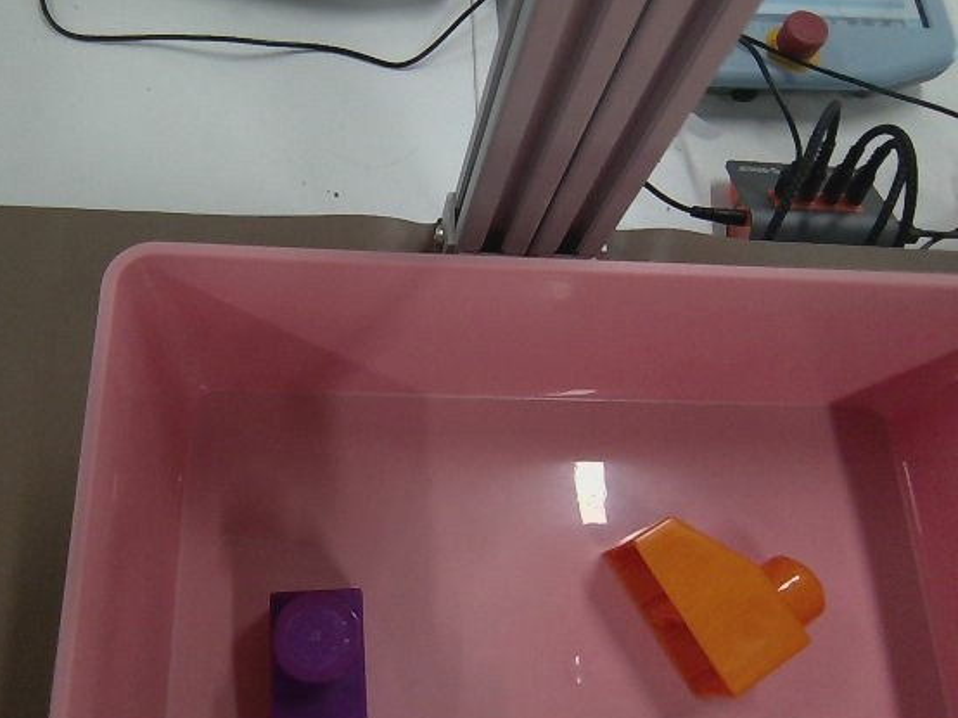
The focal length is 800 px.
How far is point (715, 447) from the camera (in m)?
0.341
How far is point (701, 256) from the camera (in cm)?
37.2
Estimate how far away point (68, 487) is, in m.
0.312
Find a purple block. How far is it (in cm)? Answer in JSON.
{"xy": [319, 668], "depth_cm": 24.3}
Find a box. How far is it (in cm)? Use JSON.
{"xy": [429, 431], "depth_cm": 33.1}
